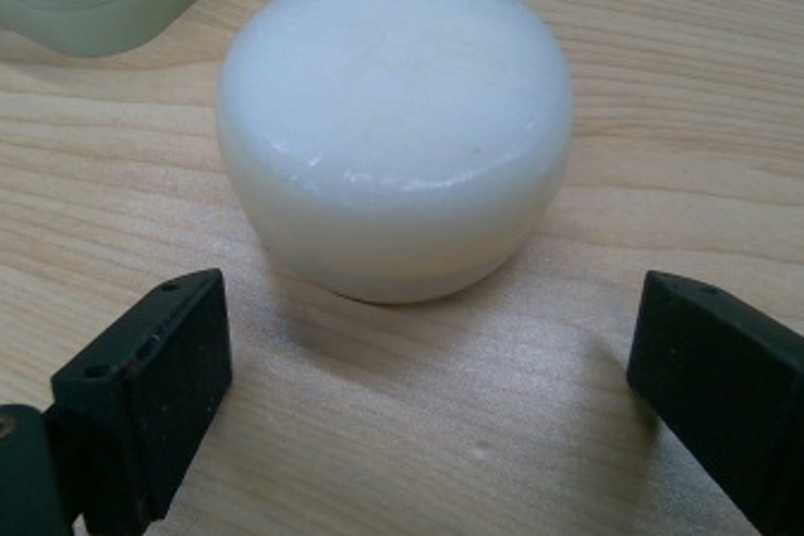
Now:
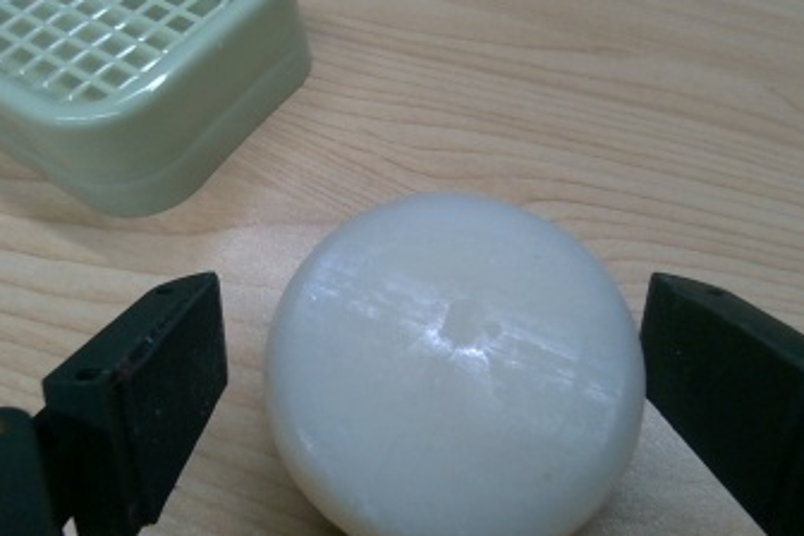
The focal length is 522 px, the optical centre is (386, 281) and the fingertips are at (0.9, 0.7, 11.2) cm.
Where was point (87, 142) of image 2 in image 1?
out of view
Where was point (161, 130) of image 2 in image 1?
out of view
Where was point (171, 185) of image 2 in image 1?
[131, 20]
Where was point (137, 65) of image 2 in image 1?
out of view
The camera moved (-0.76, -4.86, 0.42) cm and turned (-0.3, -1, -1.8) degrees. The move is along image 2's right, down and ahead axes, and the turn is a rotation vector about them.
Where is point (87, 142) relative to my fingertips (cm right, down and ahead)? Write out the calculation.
Match in image 1: out of view, so can't triangulate
Depth by eye ≈ 11.9 cm
Right of the camera = (x - centre x) * depth / focal length = (87 - 386) * 11.9 / 522 = -6.8 cm
Down from the camera = (y - centre y) * depth / focal length = (142 - 281) * 11.9 / 522 = -3.2 cm
From the fingertips = (right, down, depth) - fingertips = (-6.8, -3.2, 11.9) - (0.9, 0.7, 11.2) = (-7.7, -3.9, 0.7) cm
Between the fingers? no
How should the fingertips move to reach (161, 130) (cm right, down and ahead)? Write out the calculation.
Match in image 1: out of view, so can't triangulate
Depth by eye ≈ 12.4 cm
Right of the camera = (x - centre x) * depth / focal length = (161 - 386) * 12.4 / 522 = -5.3 cm
Down from the camera = (y - centre y) * depth / focal length = (130 - 281) * 12.4 / 522 = -3.6 cm
From the fingertips = (right, down, depth) - fingertips = (-5.3, -3.6, 12.4) - (0.9, 0.7, 11.2) = (-6.2, -4.3, 1.2) cm
Between the fingers? no
